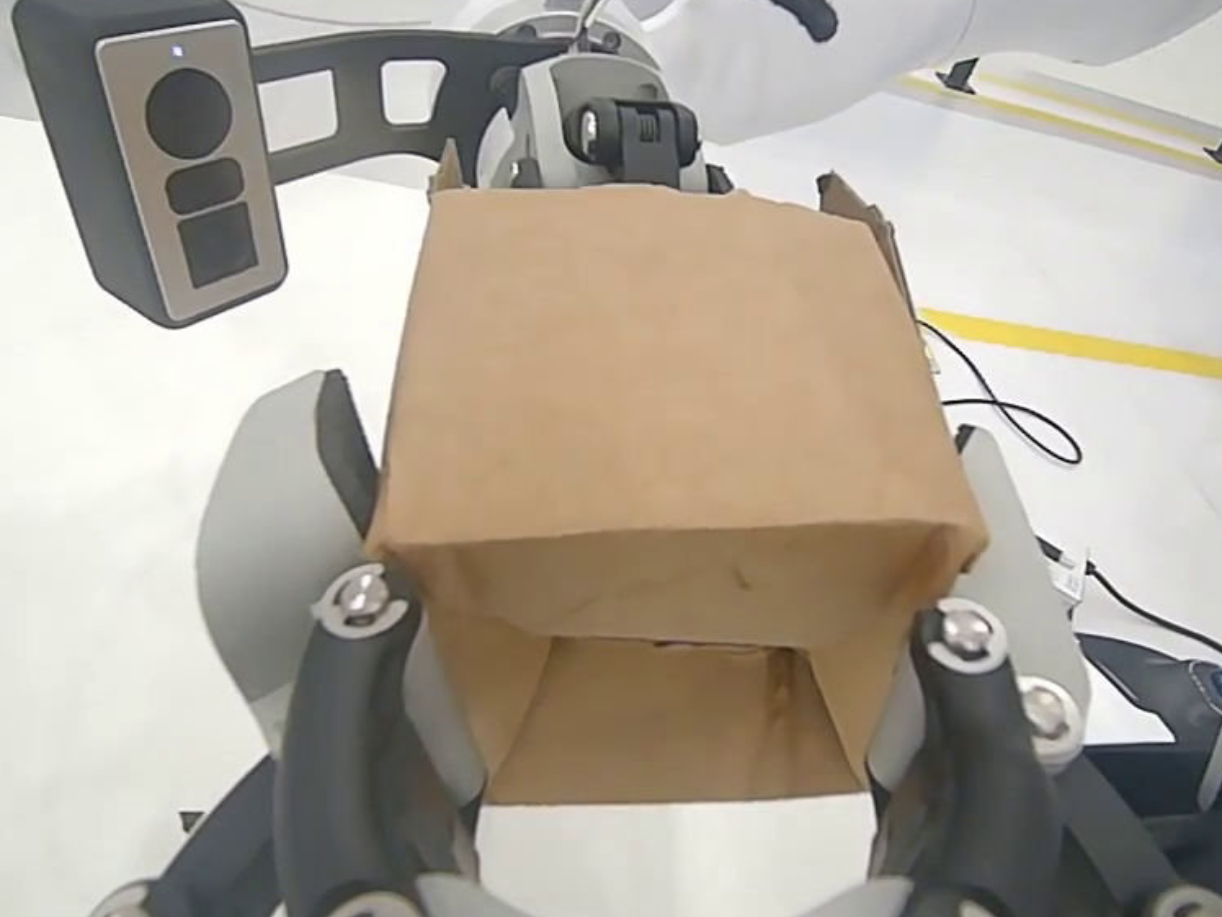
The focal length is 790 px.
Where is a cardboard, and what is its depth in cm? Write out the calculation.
Position in the image: (678, 496)
Edge pixels: (380, 497), (970, 491)
Apparent size = √((970 - 380)² + (497 - 491)²) = 590 px
Actual size ≈ 7.3 cm
Distance = focal length × actual size / apparent size = 790 × 7.3 / 590 = 9.8 cm
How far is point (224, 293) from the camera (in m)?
0.178
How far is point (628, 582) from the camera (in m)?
0.098
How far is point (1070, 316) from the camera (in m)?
2.022
